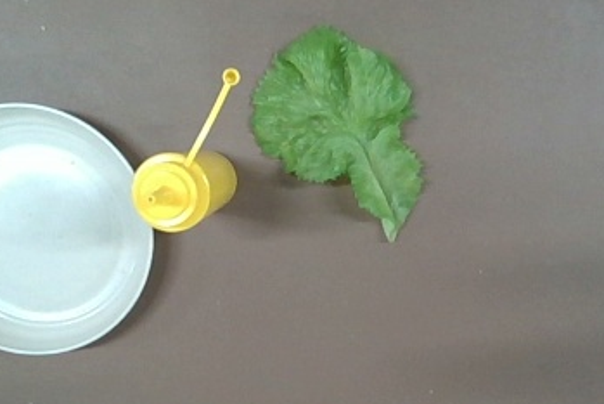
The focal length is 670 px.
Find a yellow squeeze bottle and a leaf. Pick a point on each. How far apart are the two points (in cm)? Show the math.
Yellow squeeze bottle: pixel (179, 189), depth ≈ 39.4 cm
Leaf: pixel (333, 99), depth ≈ 51.2 cm
Gap in the image plane ≈ 12.4 cm
Depth gap = 51.2 - 39.4 = 11.8 cm
Distance = √(gap in the image plane² + depth gap²) = √(12.4² + 11.8²) = 17.1 cm
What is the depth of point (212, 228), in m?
0.548
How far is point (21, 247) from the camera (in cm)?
54.3
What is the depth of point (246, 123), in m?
0.532
